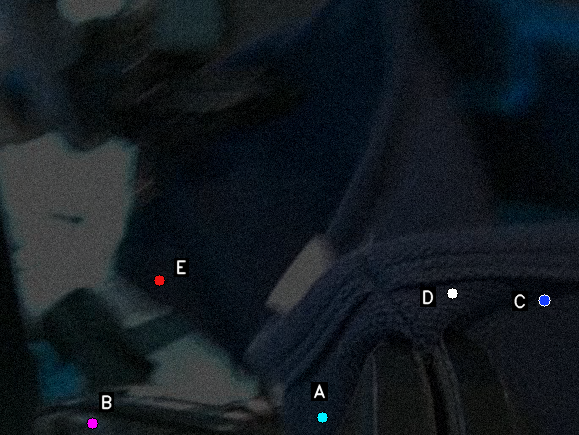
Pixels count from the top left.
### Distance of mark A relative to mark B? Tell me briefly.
Looks like 762mm.

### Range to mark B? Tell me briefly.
Roughly 809mm.

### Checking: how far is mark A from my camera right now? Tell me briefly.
Roughly 115mm from the viewpoint.

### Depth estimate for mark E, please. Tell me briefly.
About 360mm from the camera.

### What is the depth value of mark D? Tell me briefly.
Somewhere near 100mm.

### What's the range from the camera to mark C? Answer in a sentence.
I'd estimate 106mm.

